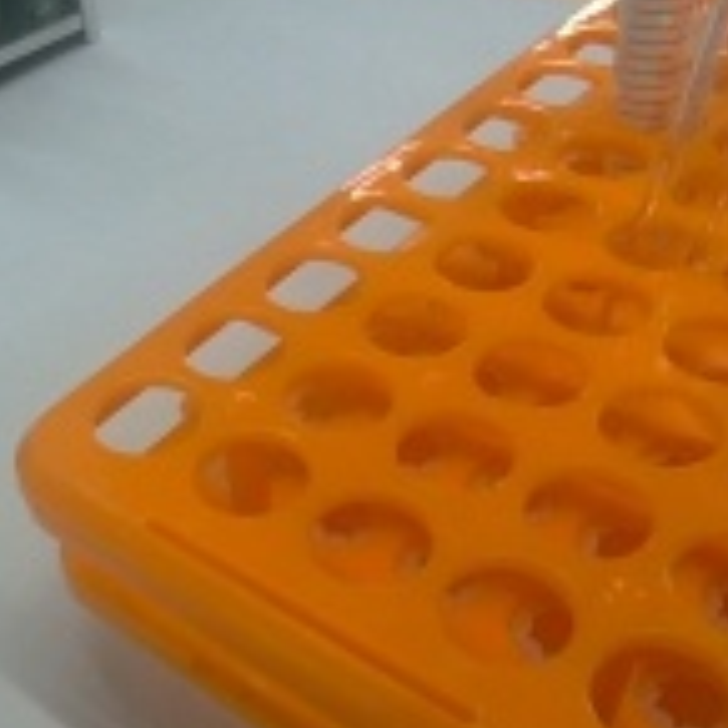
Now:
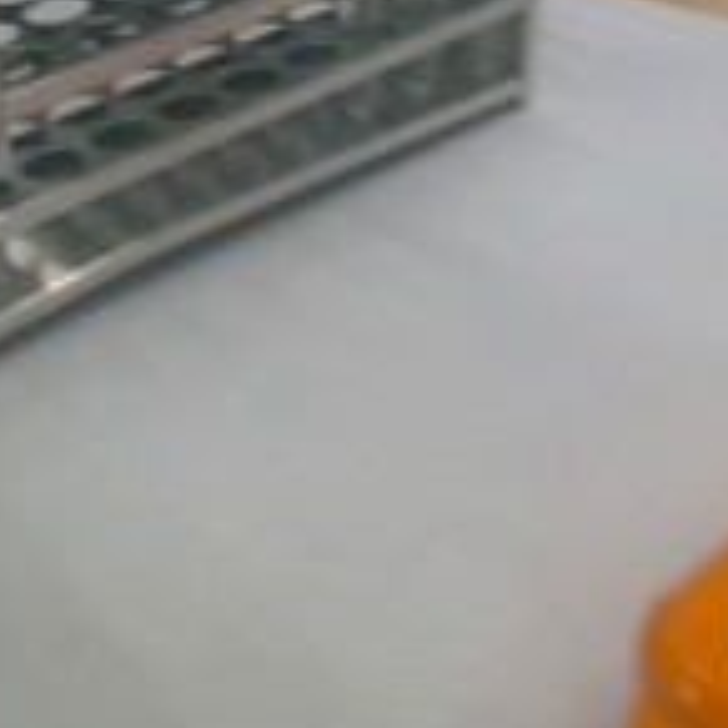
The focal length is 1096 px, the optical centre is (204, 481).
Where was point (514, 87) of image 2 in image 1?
[77, 22]
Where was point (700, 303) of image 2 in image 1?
[221, 196]
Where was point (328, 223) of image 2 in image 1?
out of view
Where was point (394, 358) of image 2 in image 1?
out of view
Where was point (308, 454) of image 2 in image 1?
out of view
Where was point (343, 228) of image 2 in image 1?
out of view
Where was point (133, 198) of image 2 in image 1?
out of view
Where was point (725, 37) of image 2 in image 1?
out of view
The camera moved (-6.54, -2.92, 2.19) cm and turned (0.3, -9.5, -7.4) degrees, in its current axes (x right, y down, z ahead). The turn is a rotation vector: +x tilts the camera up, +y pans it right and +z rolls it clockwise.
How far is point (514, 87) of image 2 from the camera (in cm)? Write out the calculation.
In image 1: (77, 22)
Lens distortion: small
Corrected for the turn = (77, 22) rotated by (-0.3, 9.5, 7.4) degrees = (319, 28)
Shift in x = 319 - 514 = -195 px
Pixels from centre = 319 - 204 = 115 px
Depth = (focal length * move right - pixels from centre * move ahead) / shift = (1096 * (-6.54) - 115 * 2.19) / (-195) = (-7167.84 - 251.85) / (-195) = -7419.69 / (-195) = 38.0 cm
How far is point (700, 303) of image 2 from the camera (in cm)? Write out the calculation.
In image 1: (221, 196)
Lens distortion: small
Corrected for the turn = (221, 196) rotated by (-0.3, 9.5, 7.4) degrees = (442, 213)
Shift in x = 442 - 700 = -258 px
Pixels from centre = 442 - 204 = 238 px
Depth = (focal length * move right - pixels from centre * move ahead) / shift = (1096 * (-6.54) - 238 * 2.19) / (-258) = (-7167.84 - 521.22) / (-258) = -7689.06 / (-258) = 29.8 cm
